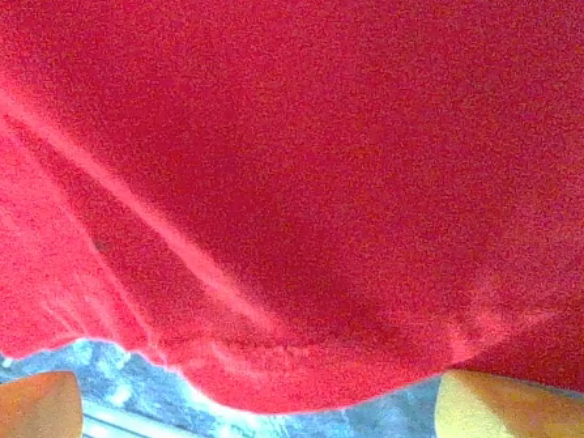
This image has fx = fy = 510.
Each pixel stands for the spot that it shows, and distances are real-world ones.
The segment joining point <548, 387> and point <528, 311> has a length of 18 mm.
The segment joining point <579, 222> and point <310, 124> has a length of 35 mm.
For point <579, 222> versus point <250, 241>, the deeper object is point <250, 241>.
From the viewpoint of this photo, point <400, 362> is 100 mm away.
